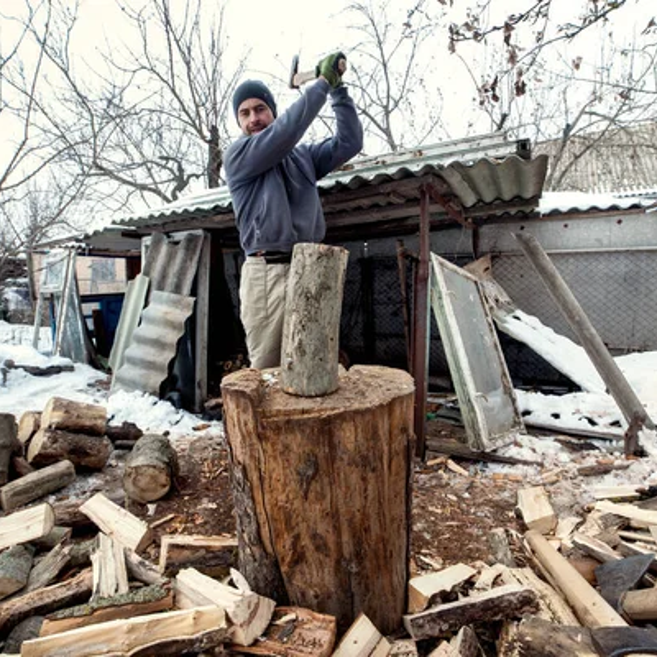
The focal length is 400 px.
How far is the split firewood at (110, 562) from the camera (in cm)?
179.3
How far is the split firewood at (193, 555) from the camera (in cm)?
196.5
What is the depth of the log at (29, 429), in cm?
335.2
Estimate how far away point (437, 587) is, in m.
1.60
